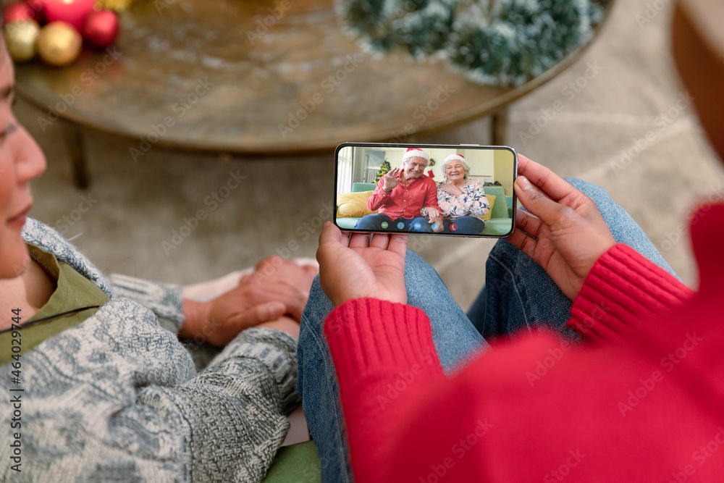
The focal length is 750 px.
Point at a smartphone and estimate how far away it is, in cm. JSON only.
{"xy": [425, 189], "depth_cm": 67.7}
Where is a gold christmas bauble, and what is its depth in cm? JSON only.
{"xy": [59, 43], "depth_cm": 100.1}
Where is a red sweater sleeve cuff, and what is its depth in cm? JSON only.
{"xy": [623, 295], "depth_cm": 60.0}
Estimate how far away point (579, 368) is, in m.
0.476
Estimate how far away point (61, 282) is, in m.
0.591
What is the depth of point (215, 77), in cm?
103.3
